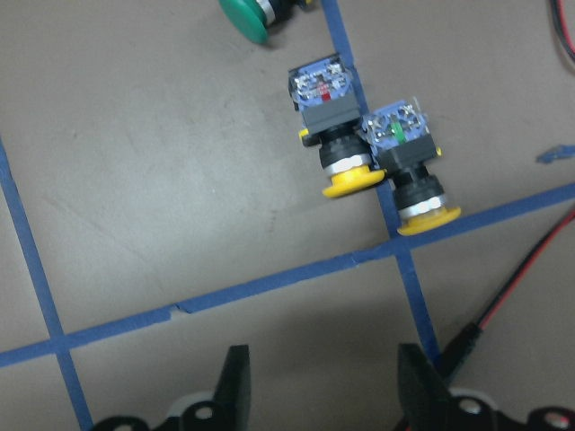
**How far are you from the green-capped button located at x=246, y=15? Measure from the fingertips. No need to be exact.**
Approx. 0.19 meters.

